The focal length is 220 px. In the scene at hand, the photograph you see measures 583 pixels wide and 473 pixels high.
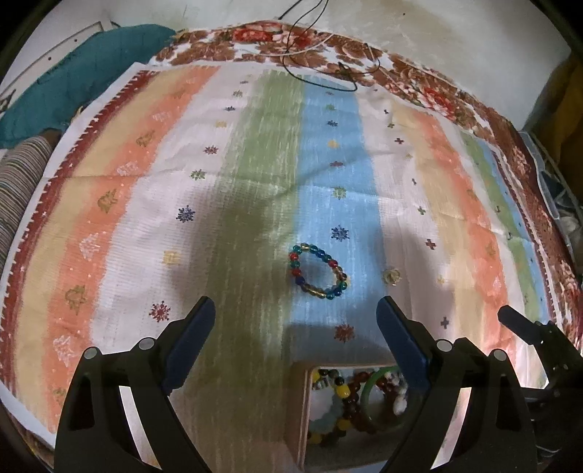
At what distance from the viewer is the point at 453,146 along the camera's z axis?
455mm

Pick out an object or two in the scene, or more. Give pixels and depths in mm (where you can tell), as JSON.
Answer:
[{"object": "black cable", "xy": [321, 73]}, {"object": "striped bolster", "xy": [18, 182]}, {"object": "teal cushion", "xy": [80, 76]}, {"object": "small gold ring", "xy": [392, 277]}, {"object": "multicoloured bead bracelet", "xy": [318, 271]}, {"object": "metal tin", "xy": [304, 418], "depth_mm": 117}]

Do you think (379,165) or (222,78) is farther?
(222,78)

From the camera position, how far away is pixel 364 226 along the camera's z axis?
0.28m

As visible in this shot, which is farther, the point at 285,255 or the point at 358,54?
the point at 358,54

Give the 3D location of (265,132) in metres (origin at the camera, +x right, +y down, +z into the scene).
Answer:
(-0.047, -0.171, 0.325)

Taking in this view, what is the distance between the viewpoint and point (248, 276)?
0.22 metres

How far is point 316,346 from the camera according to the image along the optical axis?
202mm

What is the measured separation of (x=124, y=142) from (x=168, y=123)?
8.7 centimetres

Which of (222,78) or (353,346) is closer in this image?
(353,346)

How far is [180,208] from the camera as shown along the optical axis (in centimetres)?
24.0

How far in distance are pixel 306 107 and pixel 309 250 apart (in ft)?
0.98

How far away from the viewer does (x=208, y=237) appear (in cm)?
23.1

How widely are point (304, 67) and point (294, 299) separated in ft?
1.97

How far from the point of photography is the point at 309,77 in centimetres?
45.4

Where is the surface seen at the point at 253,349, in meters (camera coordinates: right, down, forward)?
(-0.039, 0.102, 0.188)

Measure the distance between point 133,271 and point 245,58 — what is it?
0.60 metres

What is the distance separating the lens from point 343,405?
0.17 m
